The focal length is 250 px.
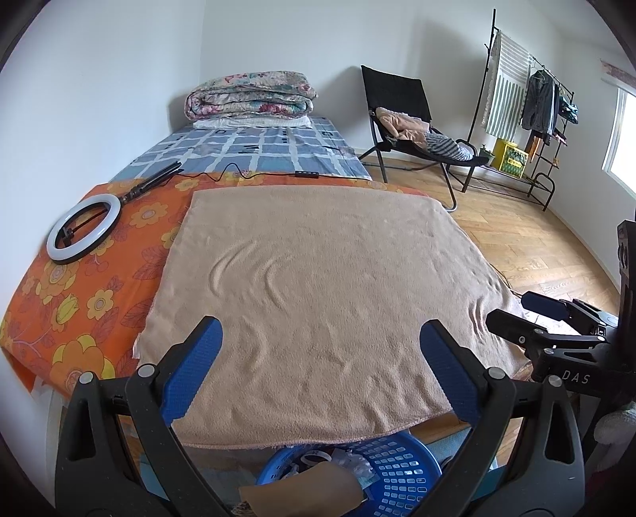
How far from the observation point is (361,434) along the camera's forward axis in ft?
0.686

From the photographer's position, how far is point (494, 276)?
1.428ft

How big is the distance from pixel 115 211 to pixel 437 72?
220.2cm

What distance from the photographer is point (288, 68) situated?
1384 millimetres

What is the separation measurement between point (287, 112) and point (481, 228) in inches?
50.82

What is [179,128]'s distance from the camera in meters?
1.175

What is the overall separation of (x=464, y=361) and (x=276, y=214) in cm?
44.7

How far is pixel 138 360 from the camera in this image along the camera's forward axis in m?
0.226

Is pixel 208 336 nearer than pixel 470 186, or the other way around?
pixel 208 336

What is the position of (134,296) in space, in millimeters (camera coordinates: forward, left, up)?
(298, 286, -71)

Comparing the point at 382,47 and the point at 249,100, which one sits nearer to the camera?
the point at 249,100

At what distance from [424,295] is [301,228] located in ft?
0.821

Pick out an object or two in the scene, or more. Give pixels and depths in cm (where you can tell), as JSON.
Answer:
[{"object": "round blue plastic basket", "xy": [402, 477]}, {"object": "beige fleece blanket", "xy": [318, 286], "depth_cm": 35.7}]

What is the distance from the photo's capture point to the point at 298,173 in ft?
2.143

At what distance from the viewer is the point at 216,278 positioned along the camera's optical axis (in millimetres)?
339

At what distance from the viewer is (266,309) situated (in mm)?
314

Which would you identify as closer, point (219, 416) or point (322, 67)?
point (219, 416)

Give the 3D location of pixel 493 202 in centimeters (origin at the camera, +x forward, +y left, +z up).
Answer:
(159.3, -141.7, 39.2)
